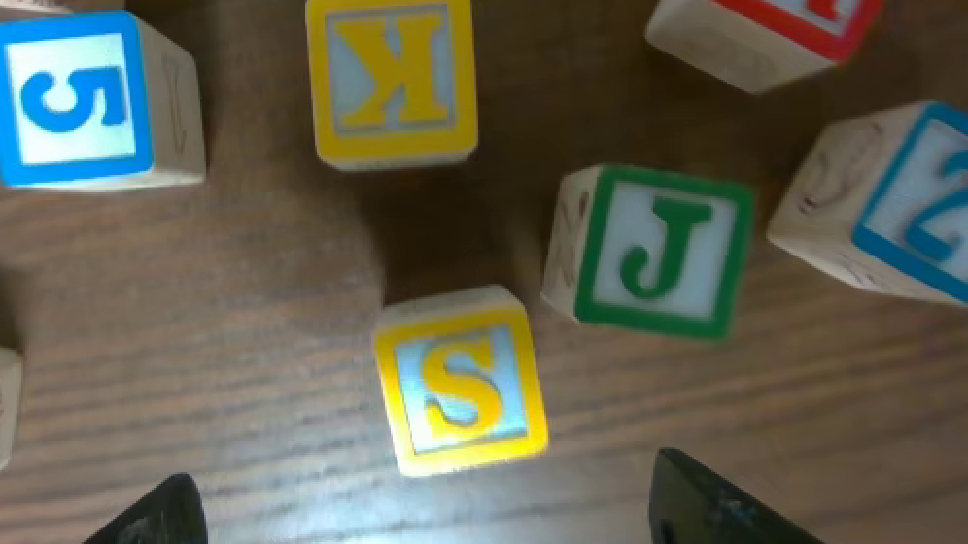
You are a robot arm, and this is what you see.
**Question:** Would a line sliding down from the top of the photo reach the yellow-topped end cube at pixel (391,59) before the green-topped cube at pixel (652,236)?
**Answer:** yes

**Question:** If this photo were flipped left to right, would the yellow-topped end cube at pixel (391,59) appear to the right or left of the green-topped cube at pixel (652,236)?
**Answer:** right

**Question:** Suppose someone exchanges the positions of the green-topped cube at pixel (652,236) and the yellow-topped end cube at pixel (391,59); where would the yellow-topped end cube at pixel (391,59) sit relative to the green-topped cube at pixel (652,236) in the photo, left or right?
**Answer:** right

